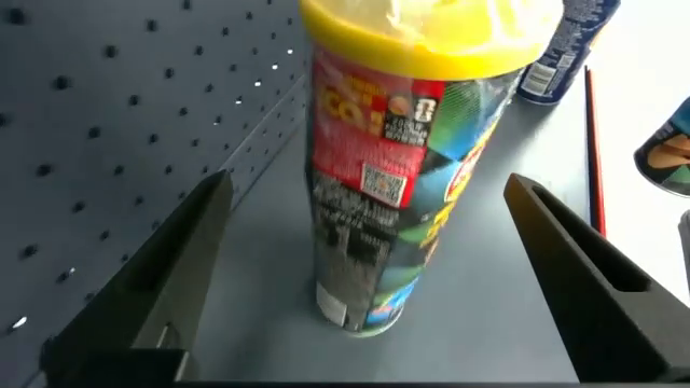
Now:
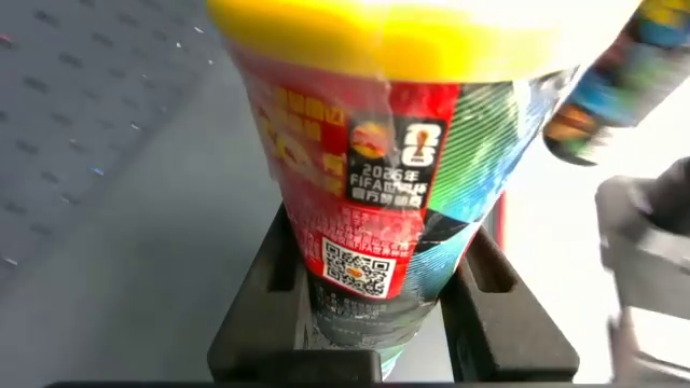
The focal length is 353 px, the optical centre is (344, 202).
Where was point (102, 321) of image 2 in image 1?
[257, 323]
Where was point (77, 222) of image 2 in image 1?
[226, 237]
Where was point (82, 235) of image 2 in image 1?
[232, 248]
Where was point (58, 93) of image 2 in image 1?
[229, 130]
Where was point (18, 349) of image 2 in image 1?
[195, 341]
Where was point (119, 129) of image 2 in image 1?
[256, 159]
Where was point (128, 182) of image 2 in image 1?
[264, 204]
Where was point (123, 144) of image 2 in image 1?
[257, 171]
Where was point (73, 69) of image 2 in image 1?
[240, 111]
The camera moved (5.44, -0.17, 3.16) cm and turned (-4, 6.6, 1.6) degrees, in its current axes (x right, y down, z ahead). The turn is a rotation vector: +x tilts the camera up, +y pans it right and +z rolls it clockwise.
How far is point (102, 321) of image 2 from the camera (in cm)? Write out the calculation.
In image 1: (257, 323)
Lens distortion: small
Corrected for the turn = (257, 323) rotated by (4, -6.6, -1.6) degrees = (218, 303)
Disparity in x = 218 - 102 = 116 px
Pixels from centre = 218 - 344 = -126 px
Depth = (focal length * move right - pixels from centre * move ahead) / disparity = (353 * 5.44 - (-126) * 3.16) / 116 = (1920.32 - (-398.16)) / 116 = 2318.48 / 116 = 20.0 cm
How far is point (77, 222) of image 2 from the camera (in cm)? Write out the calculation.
In image 1: (226, 237)
Lens distortion: small
Corrected for the turn = (226, 237) rotated by (4, -6.6, -1.6) degrees = (180, 217)
Disparity in x = 180 - 77 = 103 px
Pixels from centre = 180 - 344 = -164 px
Depth = (focal length * move right - pixels from centre * move ahead) / disparity = (353 * 5.44 - (-164) * 3.16) / 103 = (1920.32 - (-518.24)) / 103 = 2438.56 / 103 = 23.7 cm
